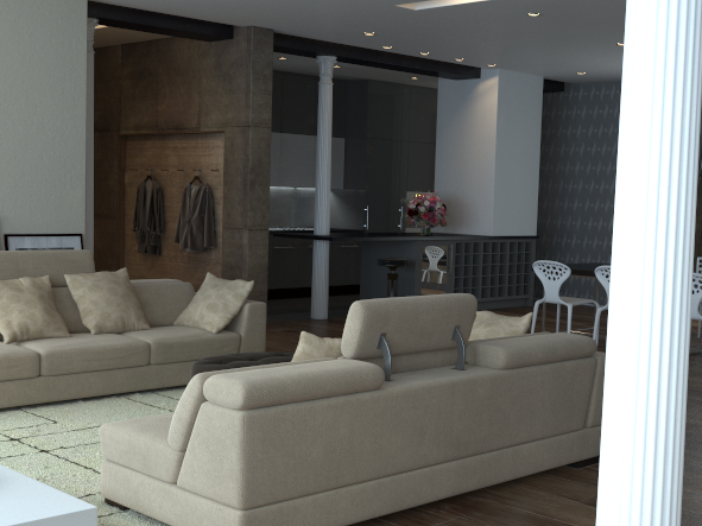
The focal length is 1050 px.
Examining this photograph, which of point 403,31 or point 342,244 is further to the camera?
point 342,244

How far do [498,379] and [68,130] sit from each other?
17.6 feet

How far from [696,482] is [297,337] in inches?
213

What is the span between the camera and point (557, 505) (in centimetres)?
482

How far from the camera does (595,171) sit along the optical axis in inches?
555

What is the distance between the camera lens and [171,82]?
36.9 feet

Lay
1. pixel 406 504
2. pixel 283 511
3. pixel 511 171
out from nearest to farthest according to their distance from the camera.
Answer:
pixel 283 511
pixel 406 504
pixel 511 171

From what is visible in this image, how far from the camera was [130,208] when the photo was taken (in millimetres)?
12092

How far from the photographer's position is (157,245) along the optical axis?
11626 mm

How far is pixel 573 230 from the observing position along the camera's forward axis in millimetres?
14385

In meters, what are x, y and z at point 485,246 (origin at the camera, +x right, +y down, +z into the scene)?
(1.69, -0.21, 13.25)

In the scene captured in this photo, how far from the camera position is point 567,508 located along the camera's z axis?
4.77 m

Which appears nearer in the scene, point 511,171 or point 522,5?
point 522,5

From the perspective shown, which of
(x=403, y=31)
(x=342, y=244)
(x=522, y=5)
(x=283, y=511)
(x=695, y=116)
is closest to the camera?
(x=695, y=116)

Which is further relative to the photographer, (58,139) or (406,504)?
(58,139)

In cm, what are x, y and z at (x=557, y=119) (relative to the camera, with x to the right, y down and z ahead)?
(286, -198, 1453)

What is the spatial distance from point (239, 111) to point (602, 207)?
228 inches

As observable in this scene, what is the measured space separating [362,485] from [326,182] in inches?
297

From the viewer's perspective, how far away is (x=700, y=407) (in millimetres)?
7246

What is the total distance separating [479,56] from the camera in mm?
11899

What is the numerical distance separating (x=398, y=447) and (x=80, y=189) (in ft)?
17.9

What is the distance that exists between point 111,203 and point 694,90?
34.7ft

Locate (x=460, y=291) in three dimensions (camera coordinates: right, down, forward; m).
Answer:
(1.34, 0.35, 12.87)
